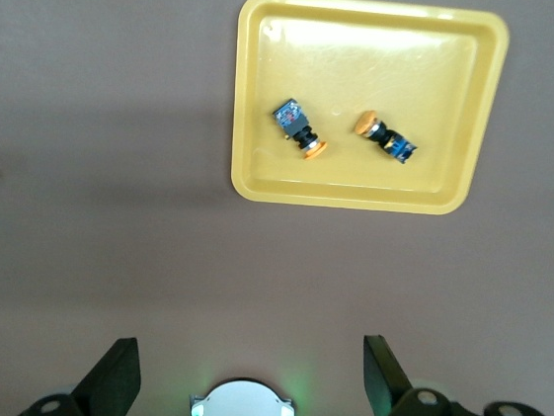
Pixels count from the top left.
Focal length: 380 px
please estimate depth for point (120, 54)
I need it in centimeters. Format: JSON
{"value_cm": 48.6}
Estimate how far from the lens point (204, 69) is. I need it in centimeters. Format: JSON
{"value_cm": 49.4}
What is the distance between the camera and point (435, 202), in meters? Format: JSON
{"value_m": 0.547}
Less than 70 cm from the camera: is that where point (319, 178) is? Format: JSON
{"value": true}
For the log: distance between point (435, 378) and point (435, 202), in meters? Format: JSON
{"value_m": 0.354}
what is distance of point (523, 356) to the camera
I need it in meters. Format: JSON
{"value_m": 0.672}
